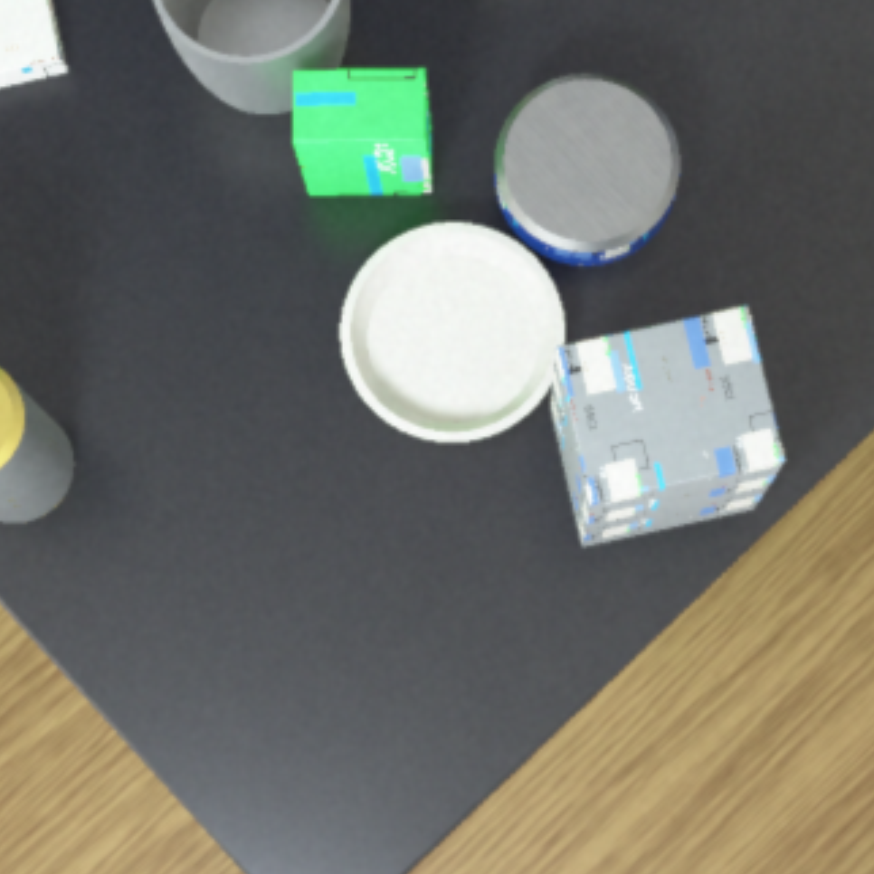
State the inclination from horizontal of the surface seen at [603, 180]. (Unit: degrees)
~0 degrees

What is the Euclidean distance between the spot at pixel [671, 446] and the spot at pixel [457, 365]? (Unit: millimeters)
~182 mm

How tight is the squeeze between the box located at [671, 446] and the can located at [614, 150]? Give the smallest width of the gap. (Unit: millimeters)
~61 mm

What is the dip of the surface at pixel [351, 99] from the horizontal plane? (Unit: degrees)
~0 degrees

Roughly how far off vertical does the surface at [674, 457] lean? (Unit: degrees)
~90 degrees

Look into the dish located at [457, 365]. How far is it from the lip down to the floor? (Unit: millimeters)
~16 mm

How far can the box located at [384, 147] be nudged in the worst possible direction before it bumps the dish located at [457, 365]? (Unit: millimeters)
~19 mm

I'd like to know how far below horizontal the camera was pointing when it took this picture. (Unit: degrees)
~80 degrees

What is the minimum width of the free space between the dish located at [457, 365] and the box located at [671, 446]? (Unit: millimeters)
~5 mm

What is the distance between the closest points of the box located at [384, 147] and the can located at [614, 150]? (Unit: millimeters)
~30 mm

